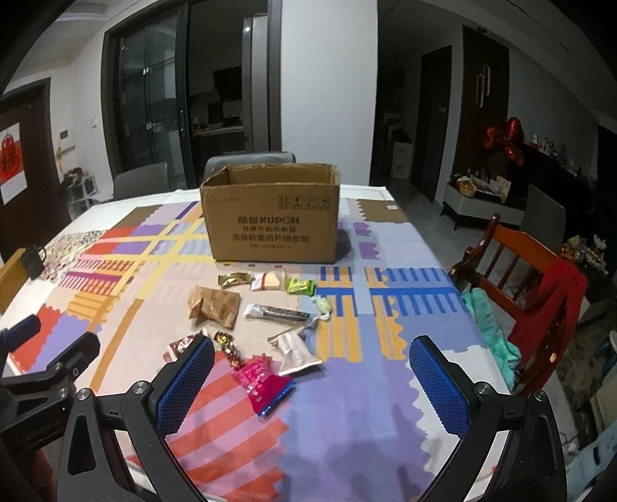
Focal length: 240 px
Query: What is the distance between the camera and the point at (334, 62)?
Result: About 104.1 cm
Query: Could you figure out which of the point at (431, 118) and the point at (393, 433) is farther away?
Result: The point at (431, 118)
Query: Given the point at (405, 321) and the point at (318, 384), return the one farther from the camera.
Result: The point at (405, 321)
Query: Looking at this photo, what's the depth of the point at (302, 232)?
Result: About 39.0 cm
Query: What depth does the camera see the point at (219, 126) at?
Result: About 308.7 cm
